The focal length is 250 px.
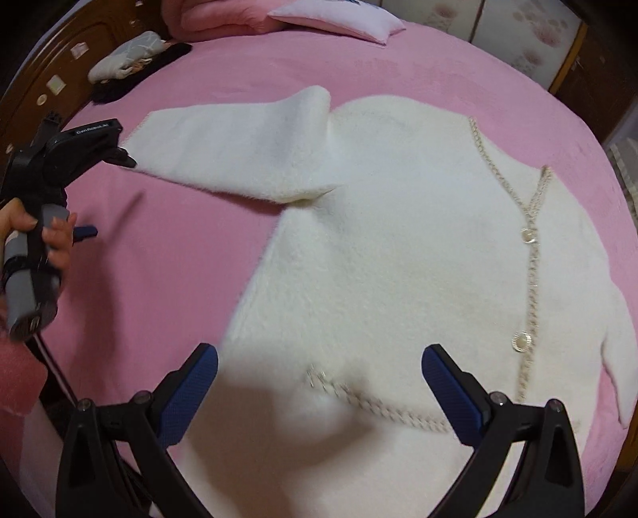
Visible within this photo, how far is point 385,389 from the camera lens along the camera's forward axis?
0.584ft

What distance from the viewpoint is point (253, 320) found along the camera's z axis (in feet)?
0.64

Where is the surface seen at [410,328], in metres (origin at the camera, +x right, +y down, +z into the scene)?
(0.076, 0.045, 0.195)

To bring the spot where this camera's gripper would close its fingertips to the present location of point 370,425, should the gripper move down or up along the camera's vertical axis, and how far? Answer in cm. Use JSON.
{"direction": "down", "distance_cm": 8.6}

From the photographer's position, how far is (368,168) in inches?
9.55

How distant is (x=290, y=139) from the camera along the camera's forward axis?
24.7 cm

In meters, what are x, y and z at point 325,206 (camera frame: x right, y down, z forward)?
(0.006, -0.065, 0.230)

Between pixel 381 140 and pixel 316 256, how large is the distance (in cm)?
17.0

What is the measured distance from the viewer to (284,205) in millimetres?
236

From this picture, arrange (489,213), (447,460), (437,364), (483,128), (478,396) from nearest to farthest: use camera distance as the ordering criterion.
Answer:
(478,396), (437,364), (447,460), (489,213), (483,128)

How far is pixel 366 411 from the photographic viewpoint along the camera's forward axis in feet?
0.57

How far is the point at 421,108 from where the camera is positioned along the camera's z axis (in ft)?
0.93

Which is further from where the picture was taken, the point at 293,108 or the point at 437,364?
the point at 293,108

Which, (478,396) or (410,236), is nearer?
(478,396)

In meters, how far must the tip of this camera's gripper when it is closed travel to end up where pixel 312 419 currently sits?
0.09

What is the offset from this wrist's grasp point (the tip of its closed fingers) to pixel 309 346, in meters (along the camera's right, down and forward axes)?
(-0.009, 0.020, 0.060)

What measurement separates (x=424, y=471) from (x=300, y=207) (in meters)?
0.28

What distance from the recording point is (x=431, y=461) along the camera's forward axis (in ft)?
0.51

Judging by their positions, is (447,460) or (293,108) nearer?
(447,460)

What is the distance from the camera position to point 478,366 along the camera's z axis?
181 millimetres

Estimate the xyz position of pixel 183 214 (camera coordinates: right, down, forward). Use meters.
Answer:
(-0.149, -0.065, 0.234)

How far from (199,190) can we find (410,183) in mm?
234

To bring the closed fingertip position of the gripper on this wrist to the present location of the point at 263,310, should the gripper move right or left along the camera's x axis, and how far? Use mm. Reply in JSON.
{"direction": "left", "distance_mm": 47}

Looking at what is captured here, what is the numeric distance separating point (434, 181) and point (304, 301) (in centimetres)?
19.4

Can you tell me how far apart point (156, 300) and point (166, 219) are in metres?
0.09

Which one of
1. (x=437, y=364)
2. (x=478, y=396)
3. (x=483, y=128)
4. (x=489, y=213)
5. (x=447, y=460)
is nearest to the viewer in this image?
(x=478, y=396)

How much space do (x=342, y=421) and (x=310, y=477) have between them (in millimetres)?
61
